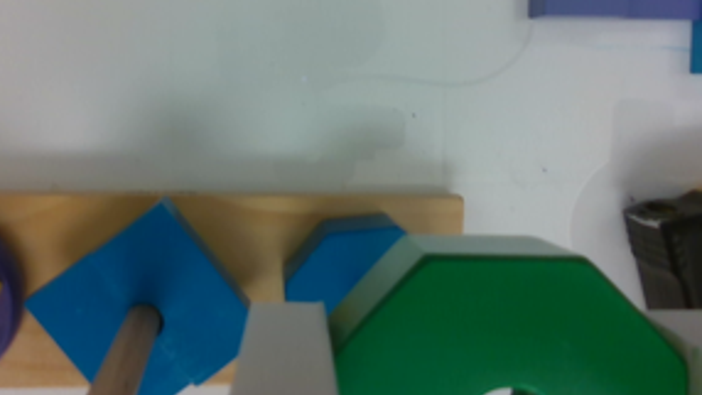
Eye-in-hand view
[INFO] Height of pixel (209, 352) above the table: 5.5 cm
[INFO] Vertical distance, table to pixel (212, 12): 0.0 cm
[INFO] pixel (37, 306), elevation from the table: 5.0 cm
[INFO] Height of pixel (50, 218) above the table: 2.0 cm
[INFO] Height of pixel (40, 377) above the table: 1.8 cm
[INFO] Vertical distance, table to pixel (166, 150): 0.0 cm
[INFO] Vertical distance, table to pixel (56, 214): 2.0 cm
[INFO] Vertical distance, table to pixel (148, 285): 5.7 cm
